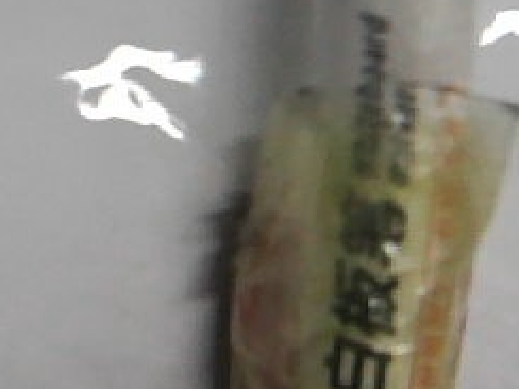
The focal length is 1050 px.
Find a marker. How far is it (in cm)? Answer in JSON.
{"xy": [379, 160], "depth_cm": 9.1}
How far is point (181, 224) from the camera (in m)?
0.12
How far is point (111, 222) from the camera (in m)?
0.11
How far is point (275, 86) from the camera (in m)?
0.12
